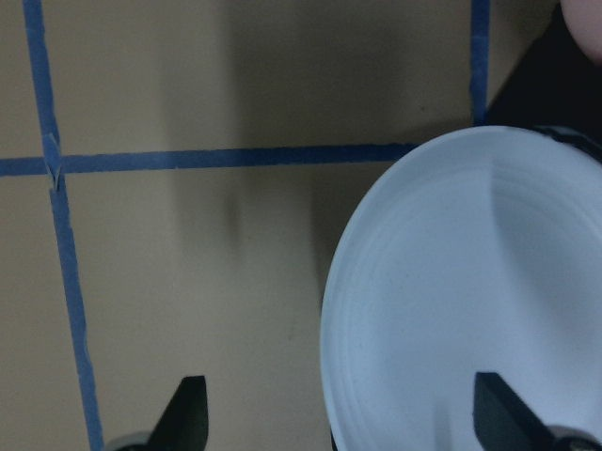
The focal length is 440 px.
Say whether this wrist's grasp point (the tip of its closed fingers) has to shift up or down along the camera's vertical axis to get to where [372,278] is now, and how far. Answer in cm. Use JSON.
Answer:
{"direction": "up", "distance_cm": 3.1}

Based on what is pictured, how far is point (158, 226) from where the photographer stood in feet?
0.82

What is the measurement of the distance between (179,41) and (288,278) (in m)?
0.14

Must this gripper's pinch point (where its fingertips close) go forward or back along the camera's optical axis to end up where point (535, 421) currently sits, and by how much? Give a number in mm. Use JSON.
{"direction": "back", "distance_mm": 47}

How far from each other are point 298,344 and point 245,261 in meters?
0.06

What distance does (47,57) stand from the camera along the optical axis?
23.1cm

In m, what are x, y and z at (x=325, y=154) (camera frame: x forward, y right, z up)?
(0.243, 0.013, 0.041)

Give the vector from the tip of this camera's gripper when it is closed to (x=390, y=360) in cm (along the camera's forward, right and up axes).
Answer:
(7.4, 3.4, -1.4)

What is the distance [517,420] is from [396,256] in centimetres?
11.6

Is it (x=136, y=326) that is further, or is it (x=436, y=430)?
(x=136, y=326)

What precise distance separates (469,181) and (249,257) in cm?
12.7

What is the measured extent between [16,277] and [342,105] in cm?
21.2

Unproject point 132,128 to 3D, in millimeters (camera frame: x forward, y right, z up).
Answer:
(239, -94, 54)

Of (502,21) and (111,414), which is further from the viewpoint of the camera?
(111,414)

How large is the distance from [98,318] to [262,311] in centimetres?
9.8

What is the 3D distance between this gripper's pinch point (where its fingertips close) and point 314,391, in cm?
11.9

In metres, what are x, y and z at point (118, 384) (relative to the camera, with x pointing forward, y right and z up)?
(0.268, -0.114, -0.097)

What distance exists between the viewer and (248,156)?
0.24 metres

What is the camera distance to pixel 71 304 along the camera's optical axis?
0.845 ft

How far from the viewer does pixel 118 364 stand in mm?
265

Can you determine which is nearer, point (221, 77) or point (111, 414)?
point (221, 77)

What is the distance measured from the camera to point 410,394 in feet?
0.78

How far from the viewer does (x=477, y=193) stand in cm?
22.3

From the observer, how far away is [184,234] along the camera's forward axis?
0.25 meters

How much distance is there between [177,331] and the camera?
0.858 ft
